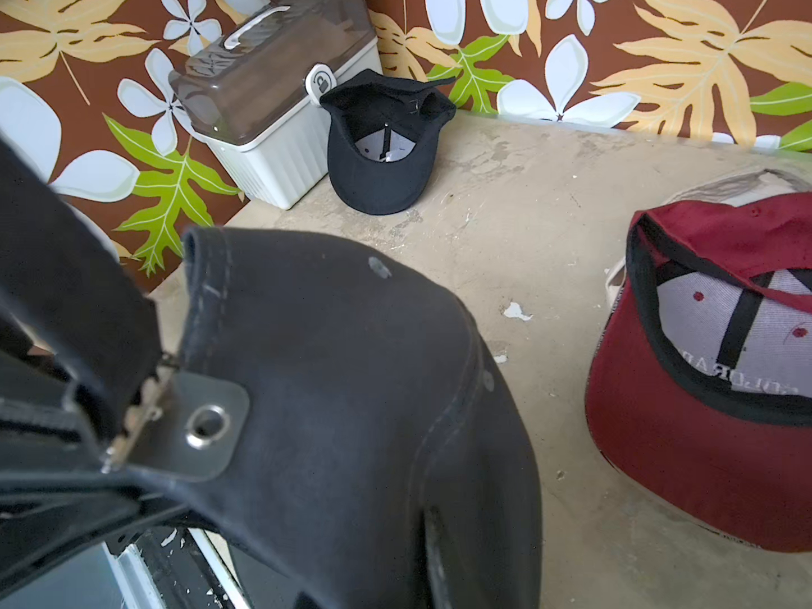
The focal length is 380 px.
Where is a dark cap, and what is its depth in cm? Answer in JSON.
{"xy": [343, 388], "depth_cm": 8.4}
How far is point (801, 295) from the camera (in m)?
0.278
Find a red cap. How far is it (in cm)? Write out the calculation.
Pixel: (751, 476)
Edges: (755, 200), (755, 545)
Span in the image = 545 - 200 = 345 px
Actual span ~ 22.8 cm
Distance from the camera = focal length * actual span / span in the image = 380 * 22.8 / 345 = 25.1 cm
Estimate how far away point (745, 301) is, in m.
0.326
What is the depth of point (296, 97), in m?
0.605
